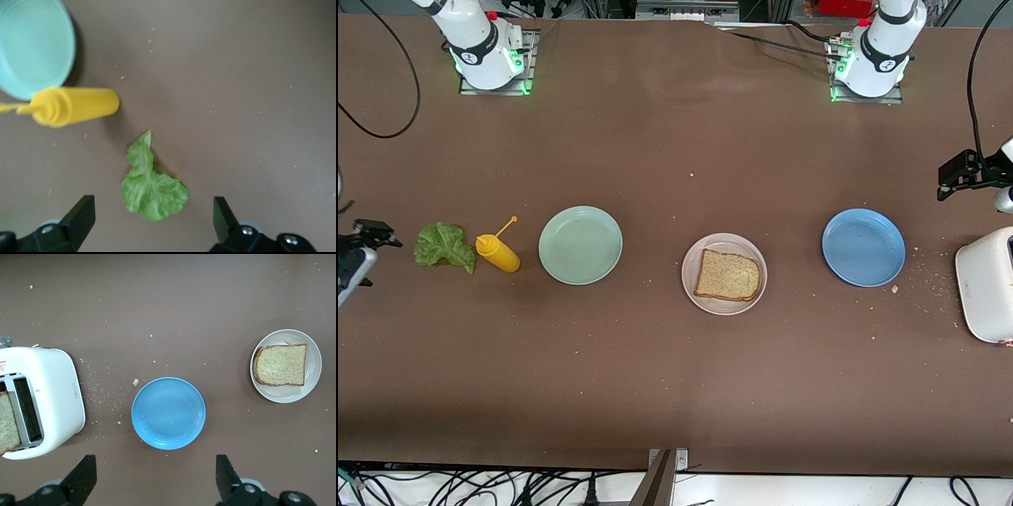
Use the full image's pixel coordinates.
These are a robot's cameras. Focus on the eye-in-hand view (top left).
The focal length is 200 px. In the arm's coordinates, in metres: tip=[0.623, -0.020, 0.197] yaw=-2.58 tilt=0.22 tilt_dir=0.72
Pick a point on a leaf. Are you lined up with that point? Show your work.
Leaf: at (152, 189)
Where the gripper would land: (185, 144)
Offset right in the picture: about -0.062 m
Offset up in the picture: about -0.085 m
Picture right, in the arm's axes = (cos(yaw), sin(yaw)) = (cos(-2.58), sin(-2.58)) = (-0.846, -0.533)
Picture up, in the arm's axes = (-sin(yaw), cos(yaw)) = (0.533, -0.846)
Move = offset right * picture right + offset up * picture up = -0.062 * (-0.846, -0.533) + (-0.085) * (0.533, -0.846) = (0.007, 0.105) m
Target = tip + move = (0.623, -0.020) + (0.007, 0.105) = (0.630, 0.085) m
Distance to move = sqrt(0.007^2 + 0.105^2) = 0.105 m
Lined up (within 0.02 m)? 0.105 >= 0.02, so no
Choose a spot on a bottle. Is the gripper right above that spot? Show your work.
Bottle: at (74, 107)
Where the gripper would land: (185, 144)
Offset right in the picture: about -0.120 m
Offset up in the picture: about 0.071 m
Picture right, in the arm's axes = (cos(yaw), sin(yaw)) = (cos(-2.58), sin(-2.58)) = (-0.846, -0.533)
Picture up, in the arm's axes = (-sin(yaw), cos(yaw)) = (0.533, -0.846)
Move = offset right * picture right + offset up * picture up = -0.120 * (-0.846, -0.533) + 0.071 * (0.533, -0.846) = (0.139, 0.004) m
Target = tip + move = (0.623, -0.020) + (0.139, 0.004) = (0.762, -0.016) m
Distance to move = sqrt(0.139^2 + 0.004^2) = 0.139 m
Lined up (within 0.02 m)? 0.139 >= 0.02, so no
